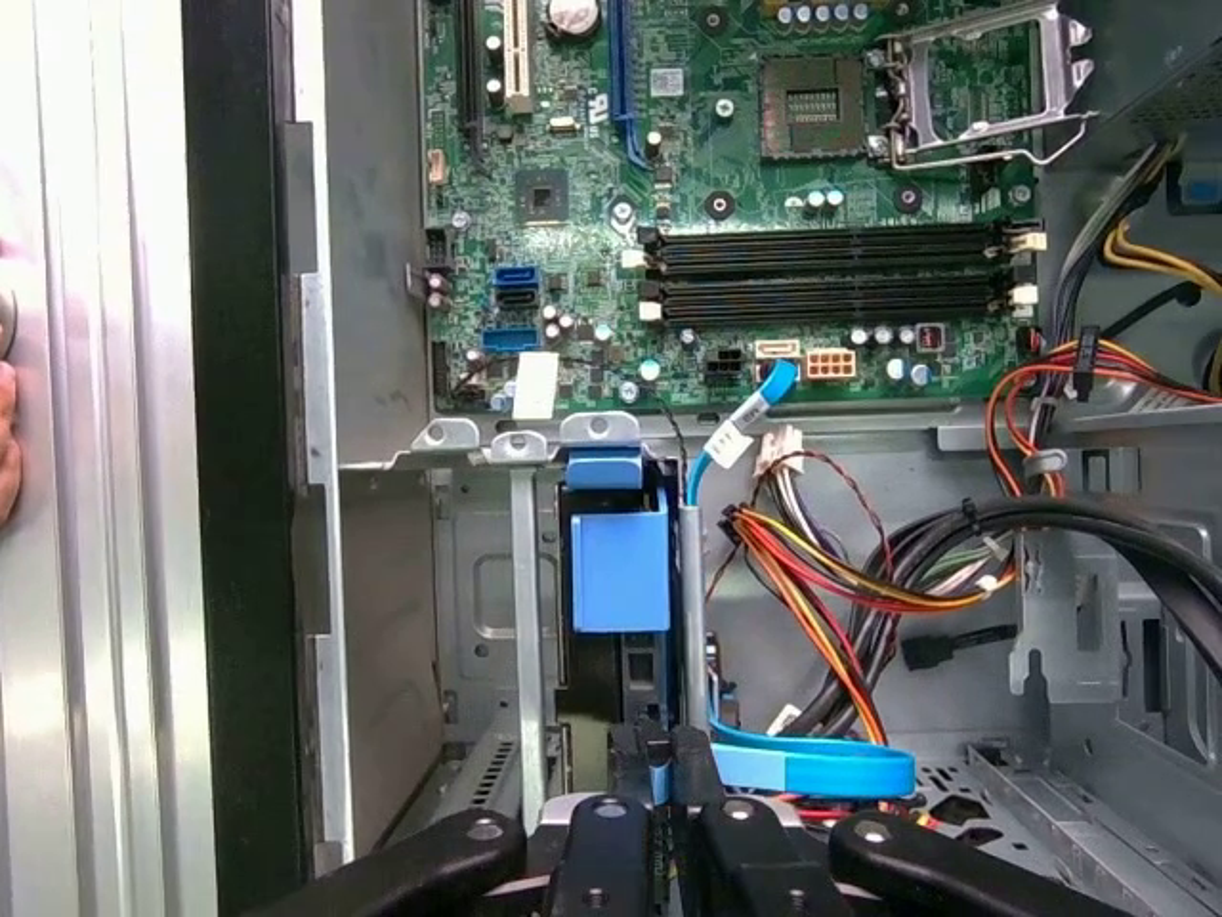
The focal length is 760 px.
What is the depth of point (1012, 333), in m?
0.298
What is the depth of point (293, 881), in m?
0.154
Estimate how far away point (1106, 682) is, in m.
0.256
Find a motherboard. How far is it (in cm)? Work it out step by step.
Pixel: (673, 205)
Opposite edges: (428, 206), (1035, 206)
Apparent size = 1035 - 428 = 607 px
True size ≈ 24.4 cm
Distance from the camera = focal length · true size / apparent size = 760 · 24.4 / 607 = 30.6 cm
